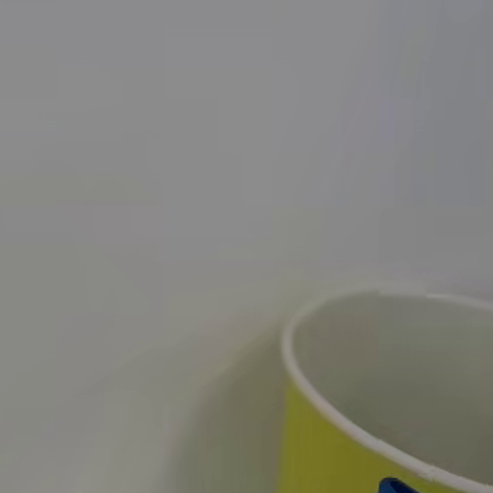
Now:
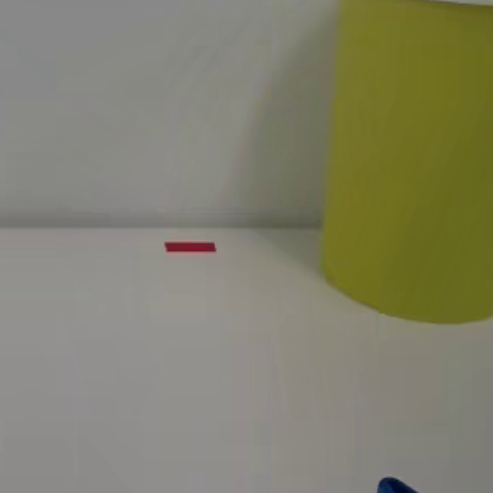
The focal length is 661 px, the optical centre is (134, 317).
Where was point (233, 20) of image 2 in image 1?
[148, 351]
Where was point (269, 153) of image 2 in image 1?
[196, 486]
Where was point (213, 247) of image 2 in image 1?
out of view
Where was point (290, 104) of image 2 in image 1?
[222, 435]
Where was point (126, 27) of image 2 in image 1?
[8, 359]
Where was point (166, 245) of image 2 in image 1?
out of view
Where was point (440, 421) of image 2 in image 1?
out of view
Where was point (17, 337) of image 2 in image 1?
out of view
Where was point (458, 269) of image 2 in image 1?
out of view
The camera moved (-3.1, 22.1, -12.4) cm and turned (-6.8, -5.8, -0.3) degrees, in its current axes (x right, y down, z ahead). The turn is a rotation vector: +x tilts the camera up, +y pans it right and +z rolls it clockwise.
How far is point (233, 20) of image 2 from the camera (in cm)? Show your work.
Same point in image 1: (148, 351)
Lens distortion: small
With the camera's turn undone = (148, 351) rotated by (6.8, 5.8, 0.3) degrees = (215, 273)
Shift in y = 273 - 20 = 253 px
Pixels from centre = 273 - 317 = -44 px
Depth = (focal length × move down - pixels from centre × move ahead) / shift = (661 × 22.1 - (-44) × (-12.4)) / 253 = (14608.1 - 545.6) / 253 = 14062.5 / 253 = 55.6 cm
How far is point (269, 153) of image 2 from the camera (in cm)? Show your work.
Same point in image 1: (196, 486)
Lens distortion: small
With the camera's turn undone = (196, 486) rotated by (6.8, 5.8, 0.3) degrees = (262, 407)
Shift in y = 407 - 153 = 254 px
Pixels from centre = 407 - 317 = 90 px
Depth = (focal length × move down - pixels from centre × move ahead) / shift = (661 × 22.1 - 90 × (-12.4)) / 254 = (14608.1 - (-1116)) / 254 = 15724.1 / 254 = 61.9 cm
